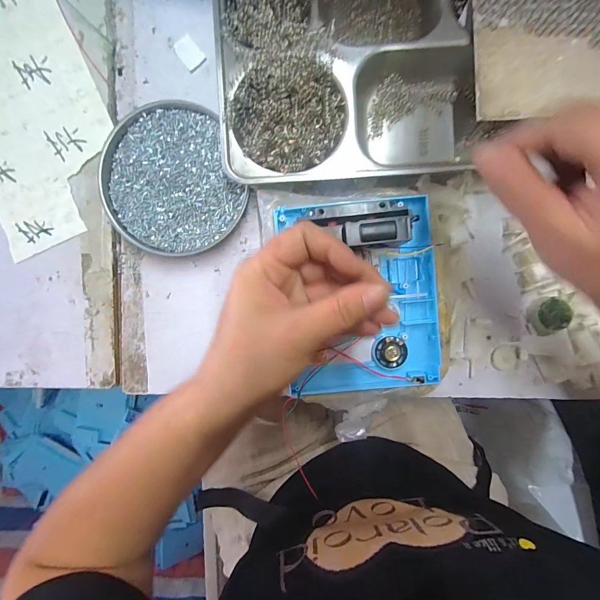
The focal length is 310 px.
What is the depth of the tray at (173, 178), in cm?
29.6
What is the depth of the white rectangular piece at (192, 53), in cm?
30.3
